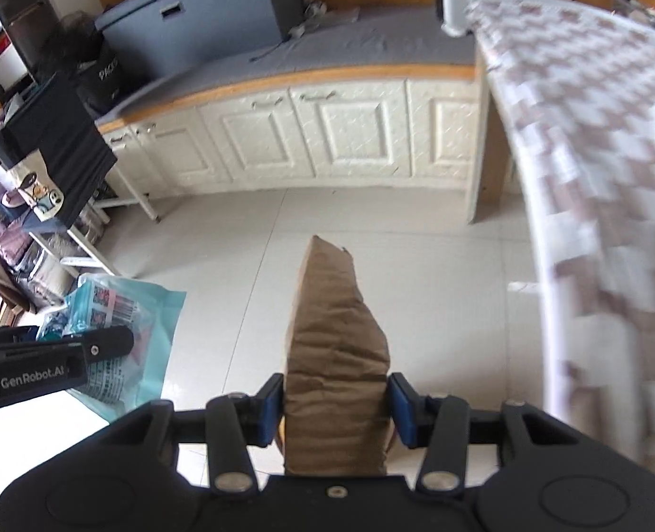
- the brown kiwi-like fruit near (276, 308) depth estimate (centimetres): not found
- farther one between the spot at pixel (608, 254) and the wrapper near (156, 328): wrapper near (156, 328)
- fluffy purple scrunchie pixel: not in view
